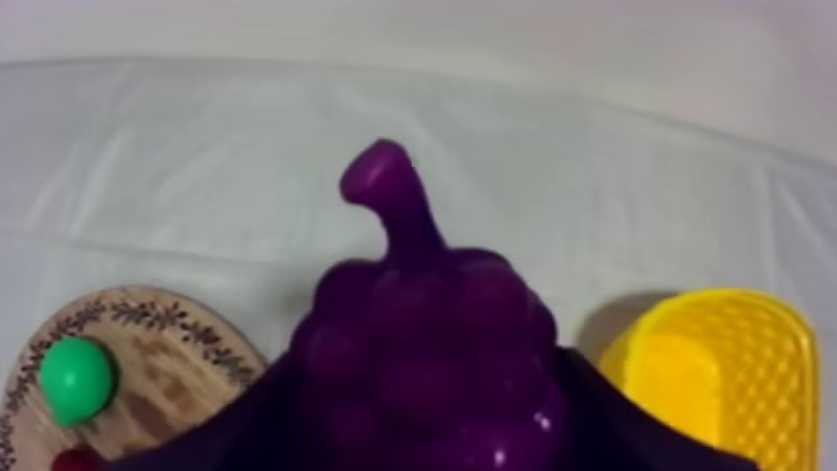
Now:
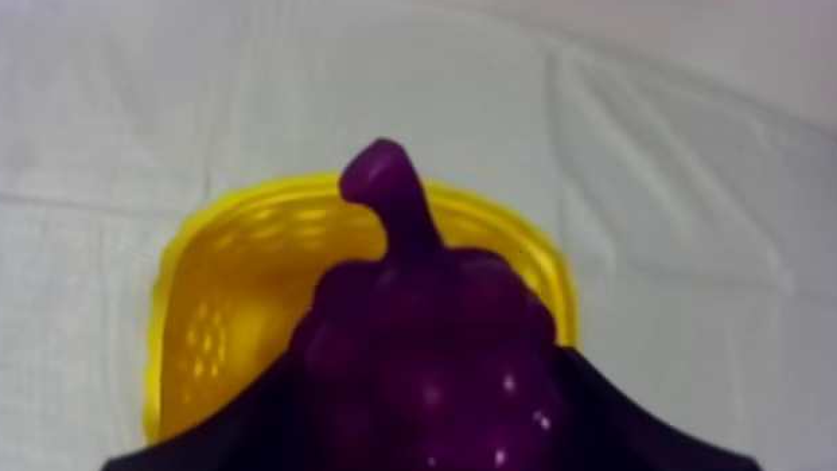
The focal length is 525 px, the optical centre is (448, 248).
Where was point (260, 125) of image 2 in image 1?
[598, 235]
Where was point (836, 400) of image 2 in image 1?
out of view
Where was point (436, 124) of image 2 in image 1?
[709, 234]
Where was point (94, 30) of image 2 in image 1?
[438, 139]
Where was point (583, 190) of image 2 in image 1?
[795, 279]
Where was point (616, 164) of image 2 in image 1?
[814, 258]
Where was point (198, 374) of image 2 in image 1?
hidden
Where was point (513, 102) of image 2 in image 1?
[751, 215]
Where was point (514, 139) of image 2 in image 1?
[754, 243]
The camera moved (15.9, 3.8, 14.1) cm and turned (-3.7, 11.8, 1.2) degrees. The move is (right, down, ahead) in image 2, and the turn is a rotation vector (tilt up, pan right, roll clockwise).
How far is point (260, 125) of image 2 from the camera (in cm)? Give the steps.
In image 1: (598, 235)
Lens distortion: too large to triangulate
Estimated depth ≈ 31.9 cm
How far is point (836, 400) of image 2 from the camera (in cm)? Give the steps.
In image 1: out of view, so can't triangulate
Estimated depth ≈ 41.3 cm
